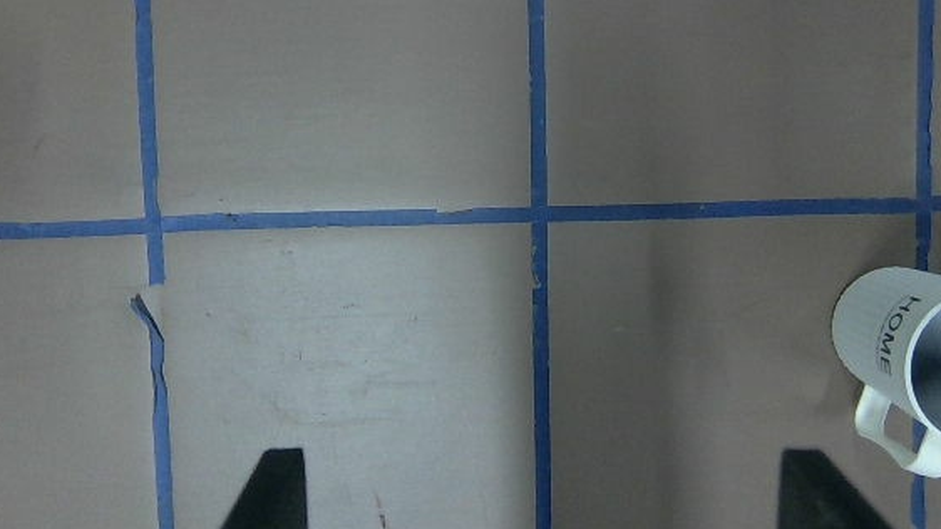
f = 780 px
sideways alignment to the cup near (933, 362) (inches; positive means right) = 10.6
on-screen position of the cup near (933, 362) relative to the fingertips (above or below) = above
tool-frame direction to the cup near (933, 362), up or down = down
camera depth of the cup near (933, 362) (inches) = 18.9
